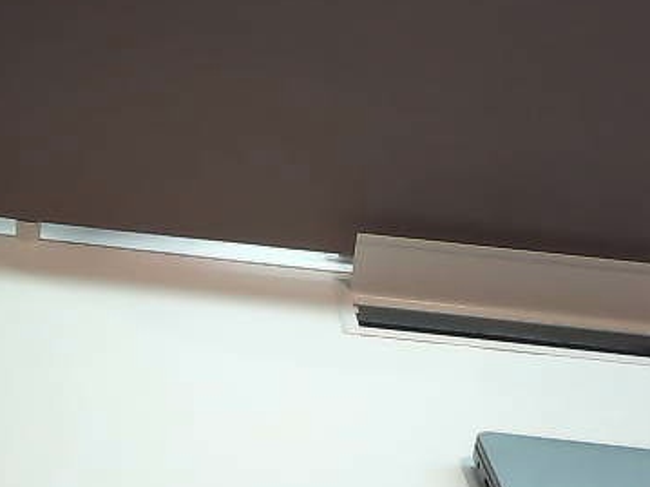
Of point (413, 19) and point (281, 469), which one is farther from the camera?
a: point (281, 469)
b: point (413, 19)
=> b
How far does the camera sit from point (292, 355)?
a: 102.9 cm
b: 61.4 cm
c: 172.6 cm
=> b
At what distance from the camera does point (160, 254) appear?
a: 80.0 cm
b: 54.9 cm
c: 169.9 cm
d: 116.6 cm
=> a
whats closer to the camera point (506, 359) or point (31, 169)
a: point (506, 359)
b: point (31, 169)
=> a
What's the camera depth reading for point (198, 214)?
a: 31.4 cm
b: 127.1 cm
c: 50.0 cm
d: 79.7 cm
=> d
